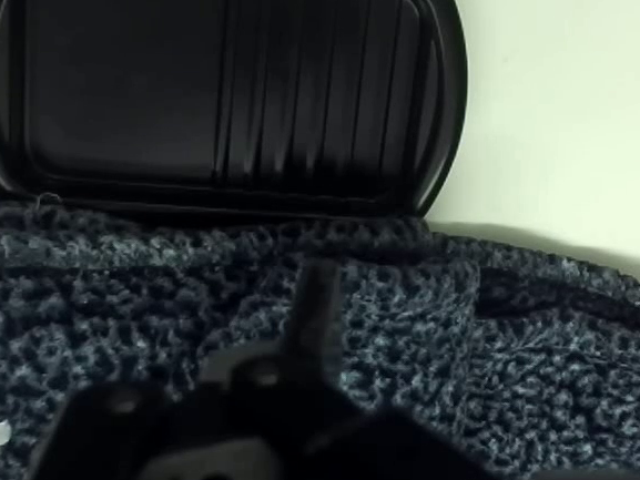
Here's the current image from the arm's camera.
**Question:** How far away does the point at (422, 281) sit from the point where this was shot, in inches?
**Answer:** ~15in

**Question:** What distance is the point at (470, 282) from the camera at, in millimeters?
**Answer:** ~418mm

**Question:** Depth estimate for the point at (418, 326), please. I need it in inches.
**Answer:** ~16in

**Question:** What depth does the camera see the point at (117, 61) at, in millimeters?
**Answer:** ~442mm

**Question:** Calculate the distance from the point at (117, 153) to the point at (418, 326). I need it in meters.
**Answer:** ~0.19m

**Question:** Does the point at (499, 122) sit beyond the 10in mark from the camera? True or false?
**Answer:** true

